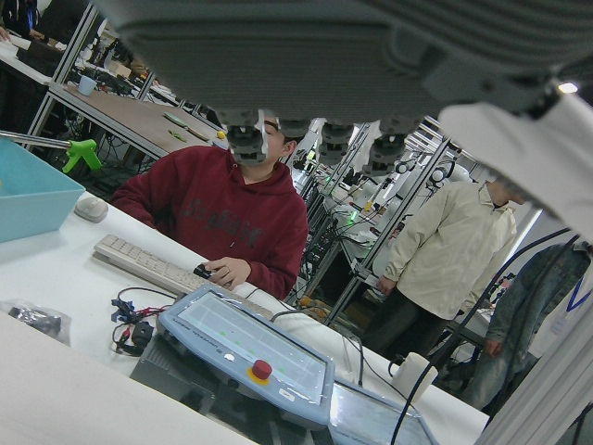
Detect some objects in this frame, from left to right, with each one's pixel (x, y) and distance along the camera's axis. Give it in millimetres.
light blue plastic bin: [36, 197]; 751 mm
clear plastic bag: [52, 323]; 626 mm
green plastic clamp: [85, 149]; 1081 mm
white mug: [86, 84]; 2184 mm
white computer mouse: [92, 209]; 1020 mm
white keyboard: [119, 252]; 901 mm
white mug: [408, 374]; 1104 mm

